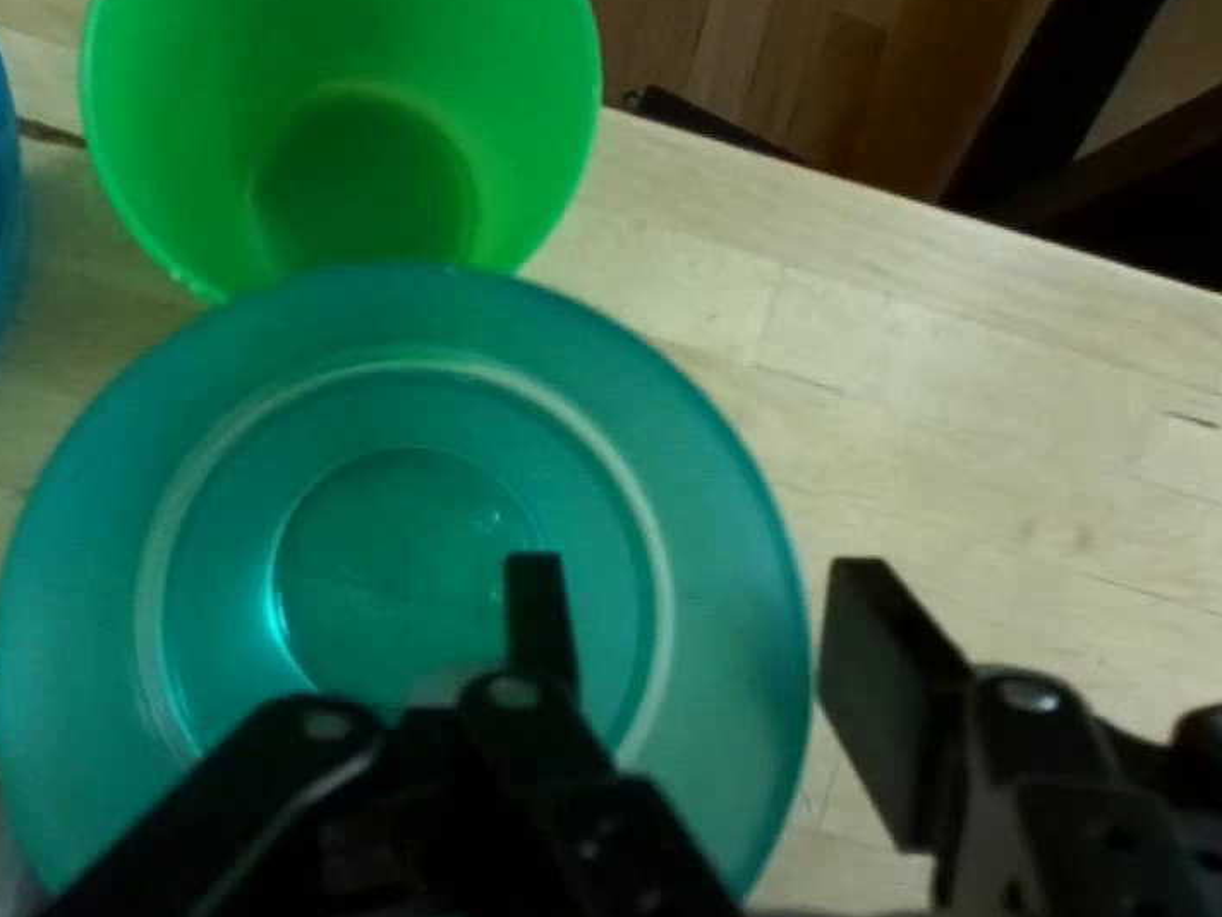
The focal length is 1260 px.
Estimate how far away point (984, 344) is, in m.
0.275
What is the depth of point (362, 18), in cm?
24.0
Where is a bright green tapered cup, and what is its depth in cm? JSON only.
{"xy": [344, 38], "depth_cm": 24.6}
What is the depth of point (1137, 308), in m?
0.277
